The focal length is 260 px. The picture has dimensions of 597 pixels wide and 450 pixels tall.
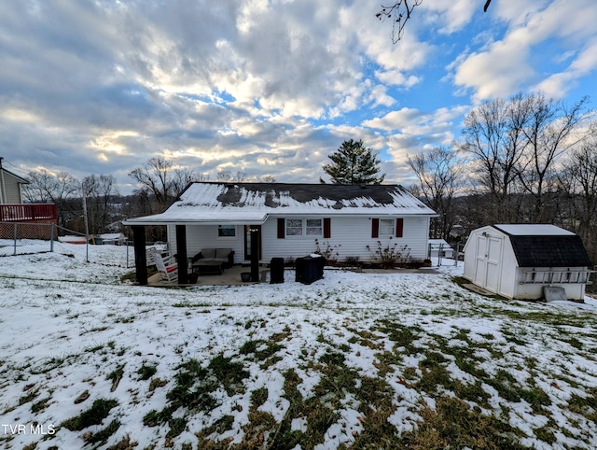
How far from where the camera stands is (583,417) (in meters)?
2.44

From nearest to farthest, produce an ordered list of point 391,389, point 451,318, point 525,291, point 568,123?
point 391,389
point 451,318
point 525,291
point 568,123

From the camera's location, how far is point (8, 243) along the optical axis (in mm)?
12492

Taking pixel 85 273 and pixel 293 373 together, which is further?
pixel 85 273

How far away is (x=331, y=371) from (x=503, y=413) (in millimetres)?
1714

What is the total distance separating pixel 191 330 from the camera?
3.97 meters

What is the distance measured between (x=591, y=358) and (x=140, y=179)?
1609 inches

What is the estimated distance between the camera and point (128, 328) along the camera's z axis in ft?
13.1

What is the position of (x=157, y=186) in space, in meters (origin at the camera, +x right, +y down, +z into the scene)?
(-19.32, -5.29, 35.03)

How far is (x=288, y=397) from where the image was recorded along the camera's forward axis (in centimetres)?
269

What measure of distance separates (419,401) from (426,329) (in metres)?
2.06

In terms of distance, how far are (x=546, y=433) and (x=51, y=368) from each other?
515cm

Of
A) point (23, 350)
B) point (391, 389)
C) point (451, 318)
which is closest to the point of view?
point (391, 389)

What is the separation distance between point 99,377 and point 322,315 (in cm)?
350

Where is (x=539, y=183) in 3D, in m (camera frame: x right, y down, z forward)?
(18.85, -3.24, 20.03)

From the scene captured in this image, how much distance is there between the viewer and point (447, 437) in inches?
87.4

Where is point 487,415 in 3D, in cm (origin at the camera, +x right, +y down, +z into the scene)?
(182, 184, 247)

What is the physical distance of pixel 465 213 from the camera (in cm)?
3031

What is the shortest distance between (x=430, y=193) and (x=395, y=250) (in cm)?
2094

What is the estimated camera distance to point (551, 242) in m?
8.73

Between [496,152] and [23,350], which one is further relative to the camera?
[496,152]

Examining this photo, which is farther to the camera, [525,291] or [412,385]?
[525,291]

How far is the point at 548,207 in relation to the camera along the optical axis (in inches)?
834
